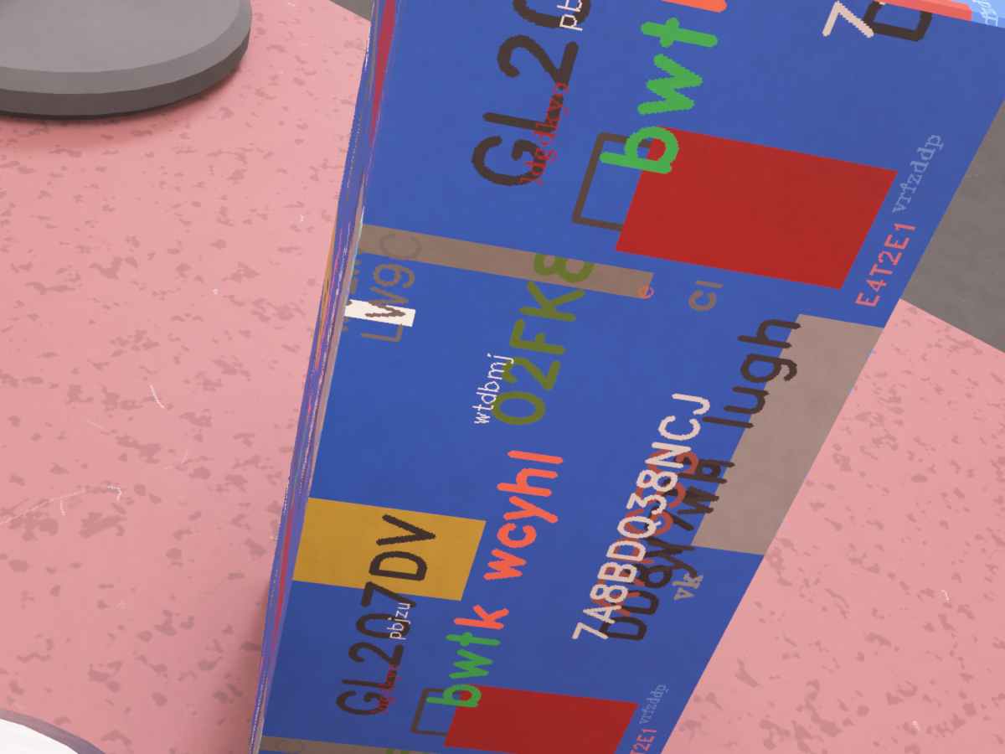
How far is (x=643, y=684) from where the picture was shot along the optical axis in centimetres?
22.7

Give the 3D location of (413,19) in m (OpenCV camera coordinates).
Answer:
(-0.010, -0.039, 0.148)

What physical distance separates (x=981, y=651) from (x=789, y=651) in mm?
57

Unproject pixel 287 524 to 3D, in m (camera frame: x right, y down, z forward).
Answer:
(-0.042, 0.028, 0.262)

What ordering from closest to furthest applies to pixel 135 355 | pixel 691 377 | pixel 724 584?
1. pixel 691 377
2. pixel 724 584
3. pixel 135 355

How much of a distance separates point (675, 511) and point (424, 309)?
0.053 metres

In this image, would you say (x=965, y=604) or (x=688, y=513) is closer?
(x=688, y=513)

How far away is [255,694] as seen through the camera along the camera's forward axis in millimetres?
297

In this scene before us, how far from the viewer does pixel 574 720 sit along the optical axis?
9.17 inches

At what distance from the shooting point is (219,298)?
39.8cm

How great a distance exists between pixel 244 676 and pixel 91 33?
256mm

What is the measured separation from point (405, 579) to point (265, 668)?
2.77 inches

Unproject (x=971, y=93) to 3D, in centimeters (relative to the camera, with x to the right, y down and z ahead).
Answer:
(5.4, -3.3, 15.6)

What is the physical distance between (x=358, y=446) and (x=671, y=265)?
0.051m

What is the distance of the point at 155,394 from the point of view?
36.2 cm

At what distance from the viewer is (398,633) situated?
0.216 meters

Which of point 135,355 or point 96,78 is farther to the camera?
point 96,78

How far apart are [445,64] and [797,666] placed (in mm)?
233

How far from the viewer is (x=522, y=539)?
0.665 feet

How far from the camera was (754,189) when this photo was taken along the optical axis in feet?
0.537

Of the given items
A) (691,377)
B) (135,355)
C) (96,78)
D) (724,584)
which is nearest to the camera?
(691,377)

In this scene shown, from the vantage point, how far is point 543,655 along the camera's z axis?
221 millimetres

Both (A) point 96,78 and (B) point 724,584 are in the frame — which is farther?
(A) point 96,78
